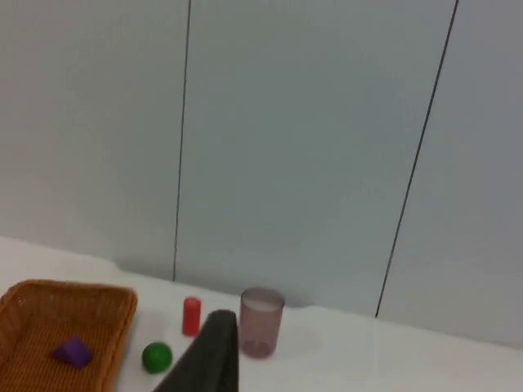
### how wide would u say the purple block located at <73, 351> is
4.8 cm

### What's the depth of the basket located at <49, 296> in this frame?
79.5 cm

